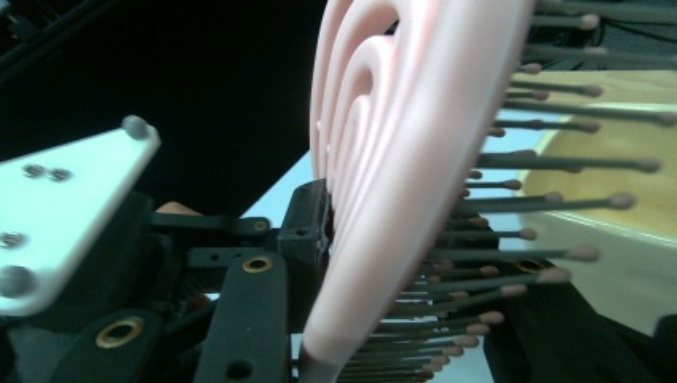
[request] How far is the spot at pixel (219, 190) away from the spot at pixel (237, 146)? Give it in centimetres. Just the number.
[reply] 14.8
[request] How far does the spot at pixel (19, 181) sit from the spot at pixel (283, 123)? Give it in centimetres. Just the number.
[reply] 108.2
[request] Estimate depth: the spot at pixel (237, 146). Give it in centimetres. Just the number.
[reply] 107.3
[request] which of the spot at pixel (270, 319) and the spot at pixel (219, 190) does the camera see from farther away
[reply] spot at pixel (219, 190)
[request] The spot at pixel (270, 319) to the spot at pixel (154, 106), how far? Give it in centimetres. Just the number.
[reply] 98.4
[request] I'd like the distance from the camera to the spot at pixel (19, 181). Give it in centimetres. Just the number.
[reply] 10.2
